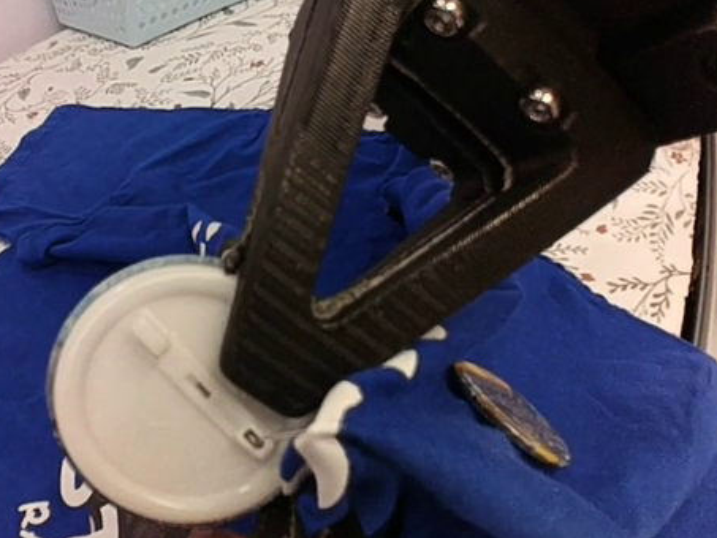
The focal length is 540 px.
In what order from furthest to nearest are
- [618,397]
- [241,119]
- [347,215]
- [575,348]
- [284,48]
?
[284,48], [241,119], [347,215], [575,348], [618,397]

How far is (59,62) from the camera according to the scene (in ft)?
1.61

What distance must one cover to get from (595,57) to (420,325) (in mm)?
54

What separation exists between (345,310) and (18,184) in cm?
35.6

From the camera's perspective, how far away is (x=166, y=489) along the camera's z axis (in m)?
0.07

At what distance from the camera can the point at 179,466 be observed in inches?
2.97

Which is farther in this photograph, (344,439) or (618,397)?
(618,397)

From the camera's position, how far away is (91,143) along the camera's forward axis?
364mm

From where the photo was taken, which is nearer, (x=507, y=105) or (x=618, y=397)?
(x=507, y=105)

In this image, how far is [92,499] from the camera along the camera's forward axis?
18.7cm

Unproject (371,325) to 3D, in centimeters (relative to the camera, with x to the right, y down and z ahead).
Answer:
(0.2, 0.8, 8.0)

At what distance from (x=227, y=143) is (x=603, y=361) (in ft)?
0.90

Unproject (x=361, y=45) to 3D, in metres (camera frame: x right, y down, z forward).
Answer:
(0.001, -0.031, 0.071)

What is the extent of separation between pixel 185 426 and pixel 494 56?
7.3 cm

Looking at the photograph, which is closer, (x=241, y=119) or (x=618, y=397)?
(x=618, y=397)

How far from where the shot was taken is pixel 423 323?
0.274ft

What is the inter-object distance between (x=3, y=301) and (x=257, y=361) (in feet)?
0.84

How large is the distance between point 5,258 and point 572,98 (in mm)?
319

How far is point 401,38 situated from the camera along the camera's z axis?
0.269 ft

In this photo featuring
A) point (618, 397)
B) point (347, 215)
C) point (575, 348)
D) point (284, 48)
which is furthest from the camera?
point (284, 48)

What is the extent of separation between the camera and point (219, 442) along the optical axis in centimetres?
7.8

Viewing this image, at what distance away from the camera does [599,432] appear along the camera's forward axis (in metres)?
0.19

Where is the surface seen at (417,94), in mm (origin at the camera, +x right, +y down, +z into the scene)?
(11, -32, 97)
